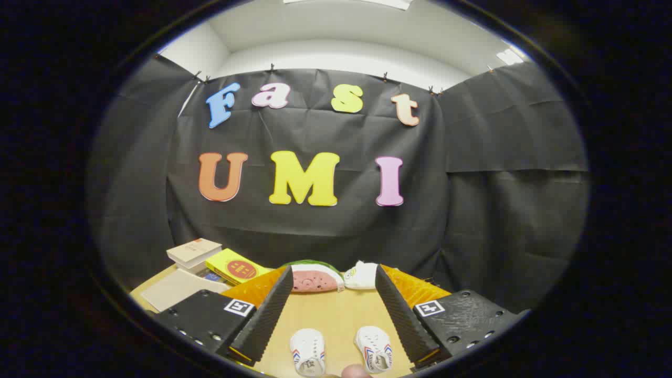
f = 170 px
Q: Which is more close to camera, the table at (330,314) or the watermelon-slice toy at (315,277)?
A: the table
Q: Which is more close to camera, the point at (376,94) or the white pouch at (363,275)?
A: the white pouch at (363,275)
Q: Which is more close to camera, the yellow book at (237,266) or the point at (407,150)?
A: the yellow book at (237,266)
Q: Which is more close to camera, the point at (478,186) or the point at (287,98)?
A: the point at (478,186)
